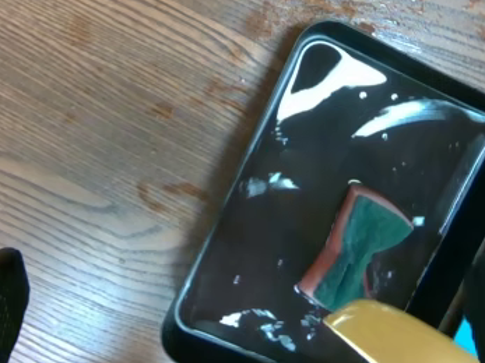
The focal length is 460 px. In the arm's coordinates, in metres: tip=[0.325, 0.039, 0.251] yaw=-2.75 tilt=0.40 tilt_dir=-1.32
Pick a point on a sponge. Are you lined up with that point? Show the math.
Sponge: at (372, 226)
Where the gripper would land: (226, 136)
Gap right in the picture ~ 0.115 m
Gap up in the picture ~ -0.071 m
Picture right, in the arm's axes = (cos(yaw), sin(yaw)) = (cos(-2.75), sin(-2.75)) = (-0.924, -0.382)
Picture up, in the arm's axes = (-sin(yaw), cos(yaw)) = (0.382, -0.924)
Move = gap right * picture right + gap up * picture up = 0.115 * (-0.924, -0.382) + (-0.071) * (0.382, -0.924) = (-0.133, 0.022) m
Target = tip + move = (0.325, 0.039) + (-0.133, 0.022) = (0.192, 0.061) m
Length of the move = sqrt((-0.133)**2 + 0.022**2) = 0.135 m
Lined up (within 0.02 m)? 0.135 >= 0.02, so no
